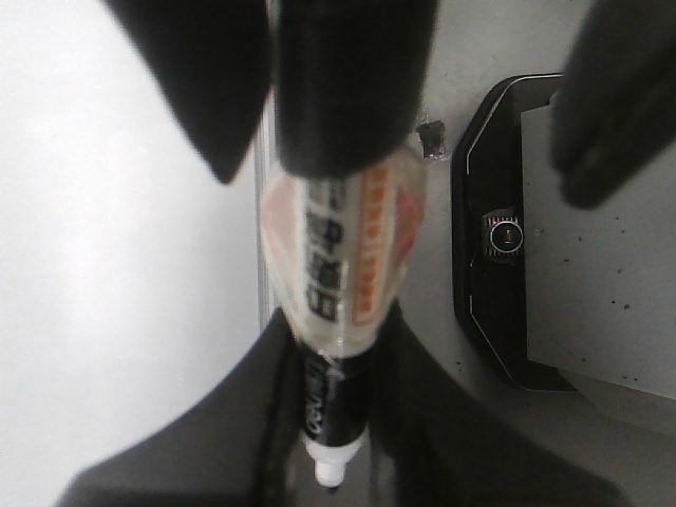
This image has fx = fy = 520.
**State how much farther from the camera the surface at (268, 372) is than the surface at (218, 465). [millimeters]**
Around 28 millimetres

**Which is at less depth: the surface at (563, 216) or the surface at (507, 176)?**
The surface at (563, 216)

**Guess how far the surface at (289, 355) is from the lens. [millimeters]**
Around 99 millimetres

**From this vantage point, how far off is the surface at (411, 98)? [millimeters]**
Around 74 millimetres

**How far is the surface at (522, 313) from where the picture was taken? [millimeters]**
Around 798 millimetres

